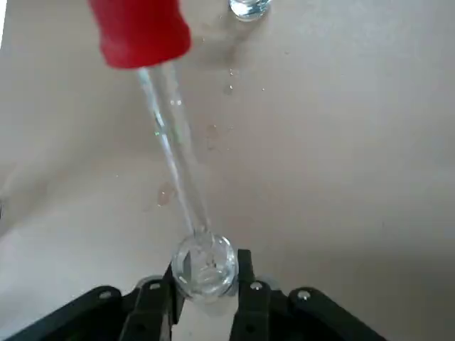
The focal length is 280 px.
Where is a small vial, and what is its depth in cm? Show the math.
Location: (250, 12)
Edge pixels: (232, 10), (266, 10)
Apparent size = 266 − 232 = 34 px
Actual size ≈ 4.7 cm
Depth = focal length × actual size ÷ apparent size = 280 × 4.7 ÷ 34 = 38.7 cm
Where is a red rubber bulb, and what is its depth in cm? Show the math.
Location: (144, 32)
Edge pixels: (100, 34), (190, 34)
Apparent size = 190 − 100 = 90 px
Actual size ≈ 3.0 cm
Depth = focal length × actual size ÷ apparent size = 280 × 3.0 ÷ 90 = 9.3 cm
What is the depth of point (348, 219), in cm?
31.1
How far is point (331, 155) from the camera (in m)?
0.324
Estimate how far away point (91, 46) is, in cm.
40.4
